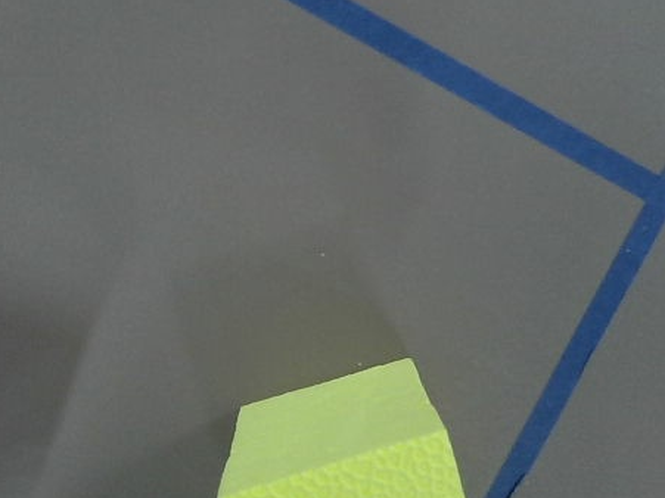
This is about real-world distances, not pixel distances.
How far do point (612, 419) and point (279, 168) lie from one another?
14.7 centimetres

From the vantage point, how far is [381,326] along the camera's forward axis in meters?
0.232

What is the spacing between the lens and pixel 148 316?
8.99 inches

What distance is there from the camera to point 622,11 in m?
0.220

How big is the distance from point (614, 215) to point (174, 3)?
6.29 inches

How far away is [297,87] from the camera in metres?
0.219

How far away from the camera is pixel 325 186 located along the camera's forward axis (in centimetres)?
22.4

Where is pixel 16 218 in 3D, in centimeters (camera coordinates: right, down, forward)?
(-9.9, -1.0, 22.3)

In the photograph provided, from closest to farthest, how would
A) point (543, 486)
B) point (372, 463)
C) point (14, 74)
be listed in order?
point (372, 463), point (14, 74), point (543, 486)

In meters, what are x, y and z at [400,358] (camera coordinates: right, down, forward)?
(0.023, 0.038, 0.233)

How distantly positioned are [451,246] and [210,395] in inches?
3.74

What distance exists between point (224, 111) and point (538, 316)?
126 millimetres

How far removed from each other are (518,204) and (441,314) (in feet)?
0.150

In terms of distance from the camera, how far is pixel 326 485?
0.167m

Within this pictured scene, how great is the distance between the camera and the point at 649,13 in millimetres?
220

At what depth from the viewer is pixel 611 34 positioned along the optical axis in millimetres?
220

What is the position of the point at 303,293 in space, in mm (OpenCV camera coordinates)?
(-10, 15, 229)

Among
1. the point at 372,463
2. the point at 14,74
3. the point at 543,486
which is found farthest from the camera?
the point at 543,486

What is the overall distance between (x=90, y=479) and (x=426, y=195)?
0.147 m

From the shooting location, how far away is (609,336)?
0.235 metres

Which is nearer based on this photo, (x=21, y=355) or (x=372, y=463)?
(x=372, y=463)

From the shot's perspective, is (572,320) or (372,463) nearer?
(372,463)
